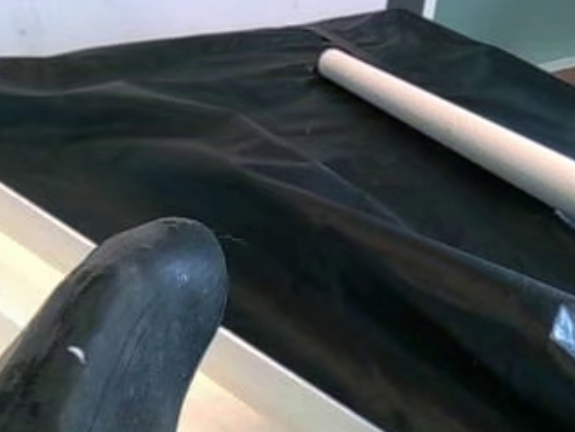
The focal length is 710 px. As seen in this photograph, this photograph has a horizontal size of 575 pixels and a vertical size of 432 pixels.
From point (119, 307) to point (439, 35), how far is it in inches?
30.58

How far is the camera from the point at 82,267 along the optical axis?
0.078m

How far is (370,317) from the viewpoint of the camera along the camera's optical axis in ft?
1.092

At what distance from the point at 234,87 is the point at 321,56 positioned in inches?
3.95

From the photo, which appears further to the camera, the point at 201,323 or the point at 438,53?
the point at 438,53

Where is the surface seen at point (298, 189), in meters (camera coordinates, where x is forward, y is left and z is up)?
(0.426, -0.008, 0.016)

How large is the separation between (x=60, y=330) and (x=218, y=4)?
0.739 metres

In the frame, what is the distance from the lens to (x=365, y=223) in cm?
38.5

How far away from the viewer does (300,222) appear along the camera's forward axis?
395 millimetres

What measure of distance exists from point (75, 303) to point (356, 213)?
33.3 centimetres

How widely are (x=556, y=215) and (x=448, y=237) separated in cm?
8.4

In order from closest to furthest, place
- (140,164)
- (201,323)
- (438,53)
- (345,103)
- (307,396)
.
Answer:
(201,323)
(307,396)
(140,164)
(345,103)
(438,53)

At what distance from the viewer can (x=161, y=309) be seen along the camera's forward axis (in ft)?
0.257

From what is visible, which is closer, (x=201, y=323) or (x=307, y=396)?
(x=201, y=323)

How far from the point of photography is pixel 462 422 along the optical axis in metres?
0.284

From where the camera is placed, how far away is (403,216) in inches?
16.93

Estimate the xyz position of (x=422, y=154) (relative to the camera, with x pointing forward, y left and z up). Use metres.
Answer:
(0.505, -0.098, 0.045)

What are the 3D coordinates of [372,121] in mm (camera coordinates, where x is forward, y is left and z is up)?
(547, -66, 74)

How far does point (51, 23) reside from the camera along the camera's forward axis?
26.03 inches

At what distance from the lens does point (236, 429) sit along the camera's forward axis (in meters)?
0.259

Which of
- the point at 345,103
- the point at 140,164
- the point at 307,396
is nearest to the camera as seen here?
the point at 307,396

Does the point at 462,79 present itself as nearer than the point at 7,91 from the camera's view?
No
